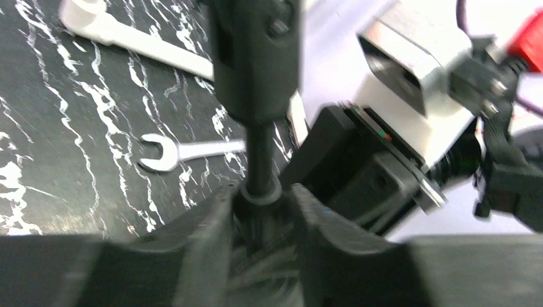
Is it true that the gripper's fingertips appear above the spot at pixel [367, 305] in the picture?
yes

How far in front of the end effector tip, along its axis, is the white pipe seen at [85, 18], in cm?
around 21.7 centimetres

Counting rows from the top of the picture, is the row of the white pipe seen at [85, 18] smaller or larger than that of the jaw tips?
smaller

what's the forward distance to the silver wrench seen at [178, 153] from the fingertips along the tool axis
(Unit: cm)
around 13.7 centimetres

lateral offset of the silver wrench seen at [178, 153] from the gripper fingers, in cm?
10.5 centimetres to the left

